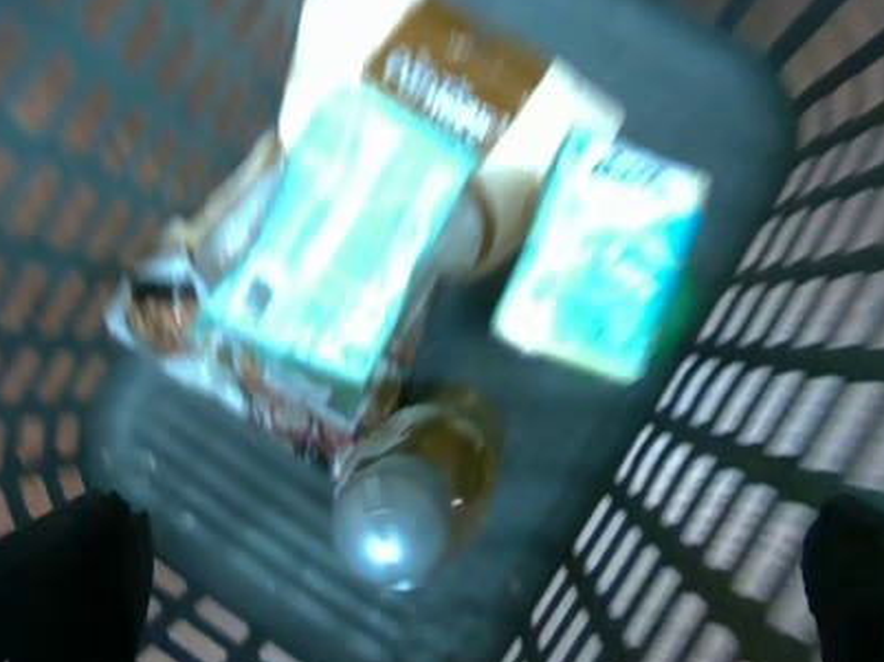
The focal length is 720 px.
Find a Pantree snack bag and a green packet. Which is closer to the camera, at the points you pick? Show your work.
Pantree snack bag: at (385, 38), depth ~ 32.3 cm
Green packet: at (590, 311), depth ~ 23.8 cm
Comparison: 23.8 < 32.3
Answer: green packet
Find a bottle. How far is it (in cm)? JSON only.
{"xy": [410, 539], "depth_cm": 18.0}
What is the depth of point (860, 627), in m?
0.08
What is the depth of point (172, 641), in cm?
29.6
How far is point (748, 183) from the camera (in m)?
0.35
